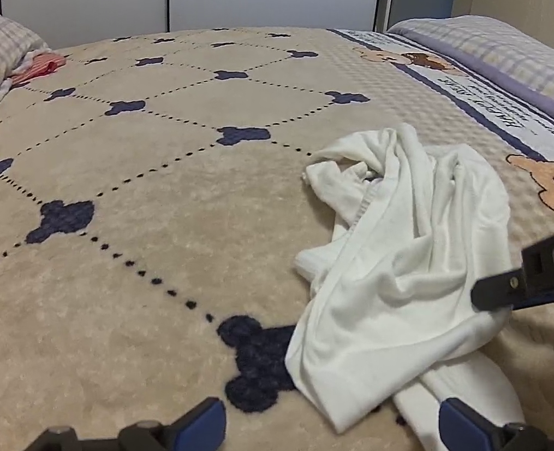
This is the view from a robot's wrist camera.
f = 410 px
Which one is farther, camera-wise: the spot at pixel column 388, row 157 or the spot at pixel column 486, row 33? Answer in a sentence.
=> When the spot at pixel column 388, row 157 and the spot at pixel column 486, row 33 are compared by camera distance, the farther is the spot at pixel column 486, row 33.
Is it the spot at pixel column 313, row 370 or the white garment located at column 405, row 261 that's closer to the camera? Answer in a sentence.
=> Out of the spot at pixel column 313, row 370 and the white garment located at column 405, row 261, closest to the camera is the spot at pixel column 313, row 370.
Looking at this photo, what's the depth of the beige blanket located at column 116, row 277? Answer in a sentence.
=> The beige blanket located at column 116, row 277 has a depth from the camera of 240 mm.
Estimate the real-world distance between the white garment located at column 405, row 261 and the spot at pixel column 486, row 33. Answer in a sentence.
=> A string stretched from the white garment located at column 405, row 261 to the spot at pixel column 486, row 33 would measure 1037 mm.
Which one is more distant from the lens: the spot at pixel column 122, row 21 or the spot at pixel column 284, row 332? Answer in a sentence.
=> Depth comparison of the spot at pixel column 122, row 21 and the spot at pixel column 284, row 332: the farther is the spot at pixel column 122, row 21.
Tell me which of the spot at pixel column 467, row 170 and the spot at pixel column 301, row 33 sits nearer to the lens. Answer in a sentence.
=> In the comparison between the spot at pixel column 467, row 170 and the spot at pixel column 301, row 33, the closer to the camera is the spot at pixel column 467, row 170.
